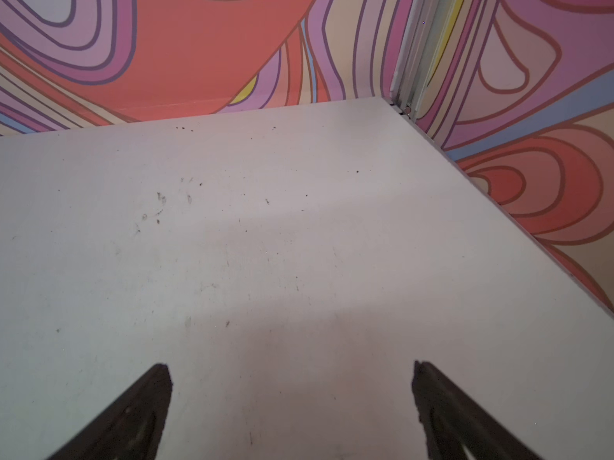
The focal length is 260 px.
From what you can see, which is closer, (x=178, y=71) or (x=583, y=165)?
(x=583, y=165)

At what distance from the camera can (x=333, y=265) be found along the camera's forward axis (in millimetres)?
200

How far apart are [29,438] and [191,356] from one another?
3.22 inches

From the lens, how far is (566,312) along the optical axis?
0.19 meters

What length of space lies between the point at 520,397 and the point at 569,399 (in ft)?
0.08

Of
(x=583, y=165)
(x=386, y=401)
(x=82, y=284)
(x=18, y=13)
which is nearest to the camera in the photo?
(x=386, y=401)

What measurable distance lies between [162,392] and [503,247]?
0.811 feet

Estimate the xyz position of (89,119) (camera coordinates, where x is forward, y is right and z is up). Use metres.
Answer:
(0.339, -0.302, 0.144)

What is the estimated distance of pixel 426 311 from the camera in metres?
0.18

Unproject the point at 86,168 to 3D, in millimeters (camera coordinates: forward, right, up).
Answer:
(265, -238, 63)

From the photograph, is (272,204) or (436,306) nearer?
(436,306)

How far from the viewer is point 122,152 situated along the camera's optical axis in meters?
0.28

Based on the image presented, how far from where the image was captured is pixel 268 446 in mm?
129

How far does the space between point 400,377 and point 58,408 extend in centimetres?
18.7

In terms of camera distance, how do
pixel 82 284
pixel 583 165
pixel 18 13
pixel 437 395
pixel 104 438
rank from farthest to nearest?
1. pixel 18 13
2. pixel 583 165
3. pixel 82 284
4. pixel 437 395
5. pixel 104 438

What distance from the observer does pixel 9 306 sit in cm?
16.5

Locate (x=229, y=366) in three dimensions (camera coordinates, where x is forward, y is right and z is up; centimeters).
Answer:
(15.1, -4.6, -7.5)

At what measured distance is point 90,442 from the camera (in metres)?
0.06

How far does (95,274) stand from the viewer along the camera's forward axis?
18.4 centimetres

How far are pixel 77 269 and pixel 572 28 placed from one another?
1.403 ft

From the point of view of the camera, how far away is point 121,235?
0.686 feet

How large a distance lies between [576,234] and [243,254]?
0.29 m

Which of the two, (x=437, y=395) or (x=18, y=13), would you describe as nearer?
(x=437, y=395)
